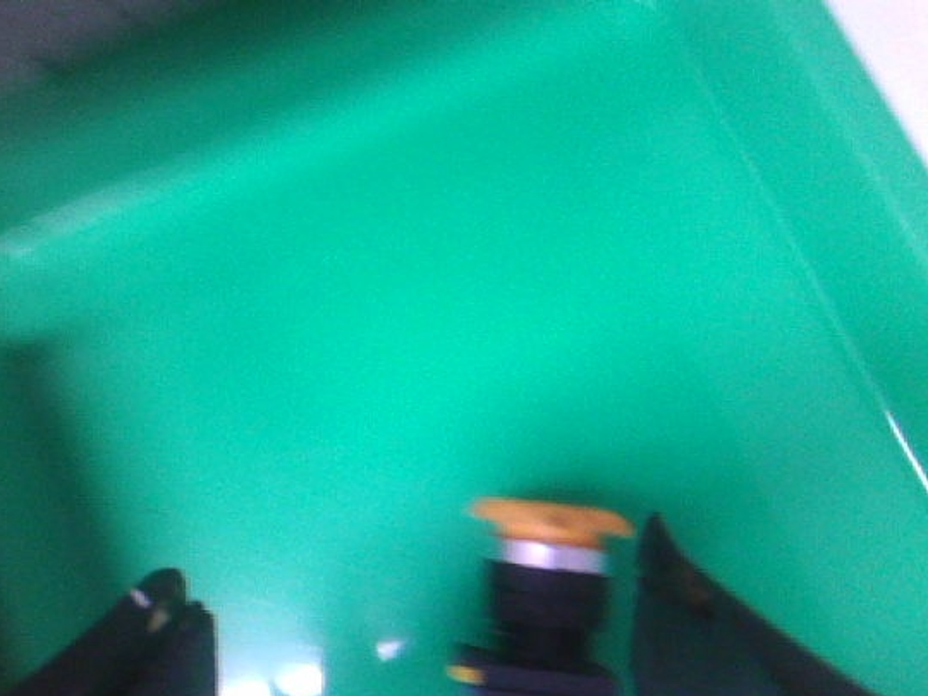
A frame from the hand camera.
Operator: How far must the arm move sideways so the gripper is aligned with the button @ (x=545, y=645)?
Robot: 3.0 cm to the right
Operator: What is the distance between the camera and the button @ (x=545, y=645)?
Robot: 19.4 cm
